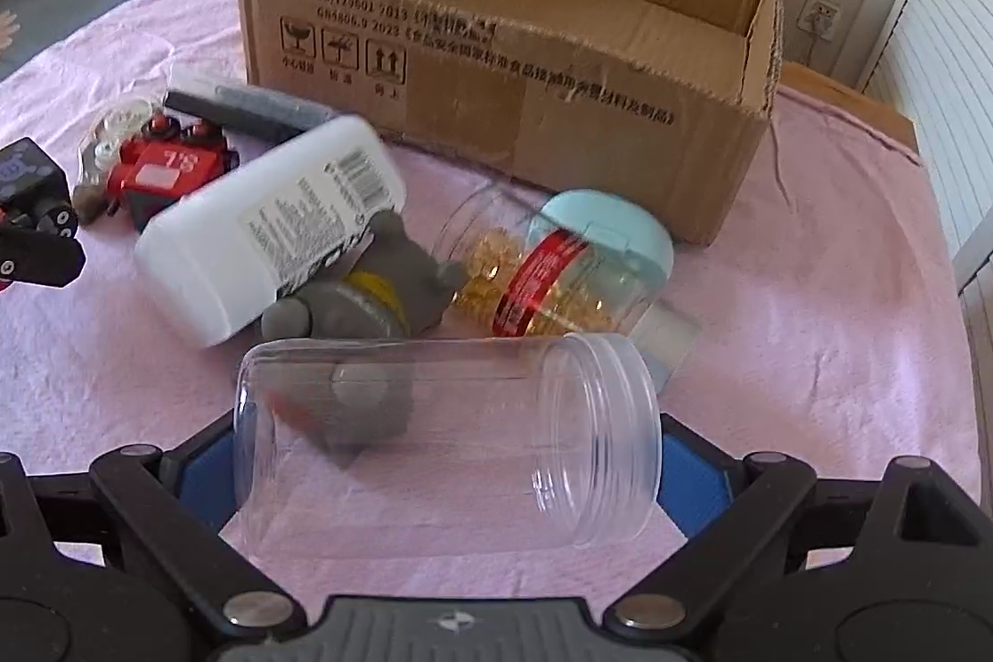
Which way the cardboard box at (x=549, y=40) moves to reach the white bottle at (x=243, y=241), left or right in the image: left.
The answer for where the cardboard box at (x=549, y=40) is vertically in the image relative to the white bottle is up.
